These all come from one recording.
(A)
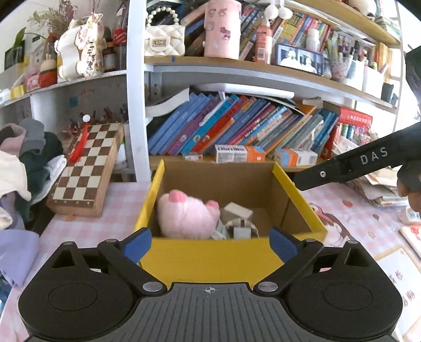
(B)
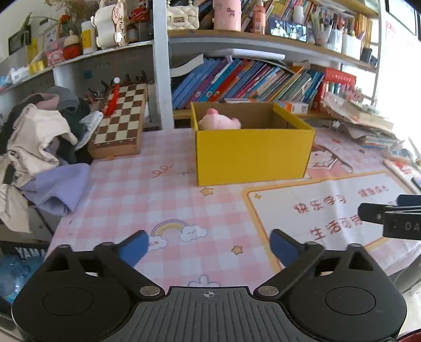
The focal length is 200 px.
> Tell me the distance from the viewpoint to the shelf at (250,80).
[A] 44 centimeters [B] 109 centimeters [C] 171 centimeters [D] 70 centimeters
D
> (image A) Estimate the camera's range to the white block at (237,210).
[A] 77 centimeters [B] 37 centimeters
B
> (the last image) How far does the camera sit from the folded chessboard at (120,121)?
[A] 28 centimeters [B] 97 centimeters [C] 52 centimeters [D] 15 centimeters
C
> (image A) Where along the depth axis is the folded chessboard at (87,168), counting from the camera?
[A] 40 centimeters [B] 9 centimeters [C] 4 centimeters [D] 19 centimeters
A
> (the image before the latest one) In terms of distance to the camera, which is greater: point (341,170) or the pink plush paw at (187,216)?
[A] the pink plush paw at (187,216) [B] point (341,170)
A
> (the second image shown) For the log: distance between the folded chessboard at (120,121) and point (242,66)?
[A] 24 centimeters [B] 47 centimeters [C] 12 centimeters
B
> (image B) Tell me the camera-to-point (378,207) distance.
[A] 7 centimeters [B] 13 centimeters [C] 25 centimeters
B
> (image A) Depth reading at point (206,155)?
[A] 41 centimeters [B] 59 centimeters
B
